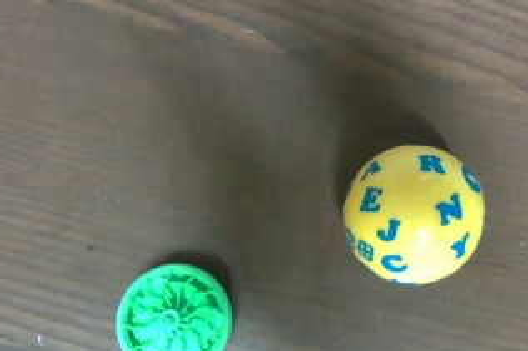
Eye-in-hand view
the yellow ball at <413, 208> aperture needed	62 mm.
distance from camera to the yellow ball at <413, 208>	228 mm.
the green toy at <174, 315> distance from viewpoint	246 mm.
